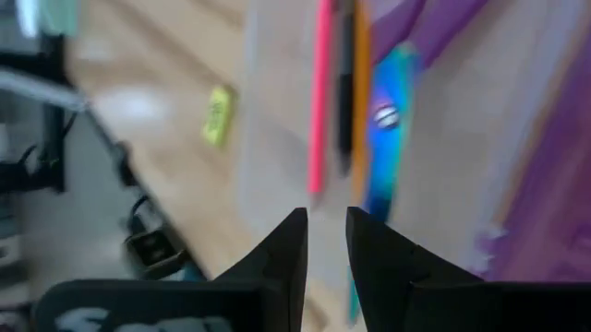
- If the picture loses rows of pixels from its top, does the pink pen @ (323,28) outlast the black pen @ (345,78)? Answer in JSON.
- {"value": "no"}
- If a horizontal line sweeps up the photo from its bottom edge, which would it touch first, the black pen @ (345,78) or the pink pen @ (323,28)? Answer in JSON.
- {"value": "the black pen"}
